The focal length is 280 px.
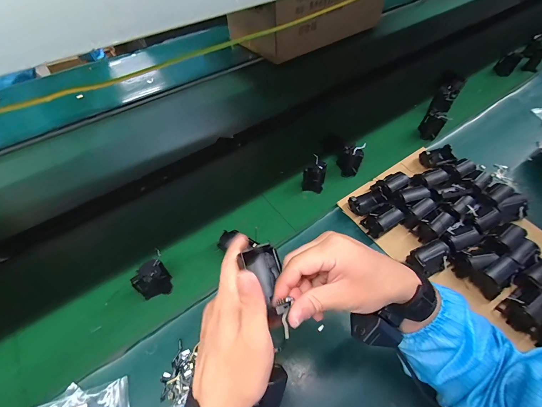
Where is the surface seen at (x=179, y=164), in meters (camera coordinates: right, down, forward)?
(-0.232, -0.099, 0.702)

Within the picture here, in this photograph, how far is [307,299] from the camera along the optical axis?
0.261 m

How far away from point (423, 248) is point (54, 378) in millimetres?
632

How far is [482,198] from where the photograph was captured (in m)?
0.554

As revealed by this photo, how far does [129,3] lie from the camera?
0.155m

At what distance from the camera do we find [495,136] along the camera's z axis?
723 millimetres

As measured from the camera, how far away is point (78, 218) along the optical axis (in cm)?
65.2

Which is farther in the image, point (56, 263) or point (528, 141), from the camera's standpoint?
point (528, 141)

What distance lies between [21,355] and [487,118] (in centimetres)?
109.9

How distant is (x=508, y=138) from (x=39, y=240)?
1149 mm

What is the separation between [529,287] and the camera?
46.1cm

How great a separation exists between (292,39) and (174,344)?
35.52 inches

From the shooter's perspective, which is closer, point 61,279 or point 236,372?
point 236,372

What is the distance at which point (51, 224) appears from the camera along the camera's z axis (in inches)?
24.50

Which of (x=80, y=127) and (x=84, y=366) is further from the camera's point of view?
(x=80, y=127)

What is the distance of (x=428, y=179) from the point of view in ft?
1.917

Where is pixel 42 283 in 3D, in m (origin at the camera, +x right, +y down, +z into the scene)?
(-0.497, 0.174, 0.604)

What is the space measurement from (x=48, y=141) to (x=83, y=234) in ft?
1.408

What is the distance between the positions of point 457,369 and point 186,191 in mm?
630

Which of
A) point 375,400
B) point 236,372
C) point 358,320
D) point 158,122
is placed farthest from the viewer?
point 158,122

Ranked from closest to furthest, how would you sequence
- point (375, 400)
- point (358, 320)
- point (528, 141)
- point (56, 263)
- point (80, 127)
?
point (358, 320)
point (375, 400)
point (56, 263)
point (528, 141)
point (80, 127)

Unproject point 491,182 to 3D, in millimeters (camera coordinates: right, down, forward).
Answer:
(486, -45, 613)

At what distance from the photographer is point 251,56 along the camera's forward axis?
104.1 centimetres
